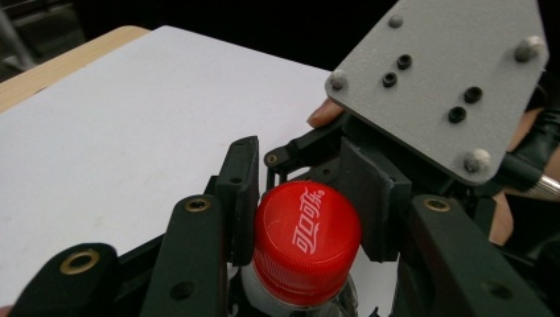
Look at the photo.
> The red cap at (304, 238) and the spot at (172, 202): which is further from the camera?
Checking the red cap at (304, 238) against the spot at (172, 202), the farther from the camera turns out to be the spot at (172, 202).
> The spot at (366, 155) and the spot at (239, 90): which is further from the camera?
Checking the spot at (366, 155) against the spot at (239, 90), the farther from the camera turns out to be the spot at (239, 90).
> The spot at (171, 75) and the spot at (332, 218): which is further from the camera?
Checking the spot at (171, 75) against the spot at (332, 218), the farther from the camera turns out to be the spot at (171, 75).
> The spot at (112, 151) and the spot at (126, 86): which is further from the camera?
Checking the spot at (112, 151) against the spot at (126, 86), the farther from the camera turns out to be the spot at (126, 86).
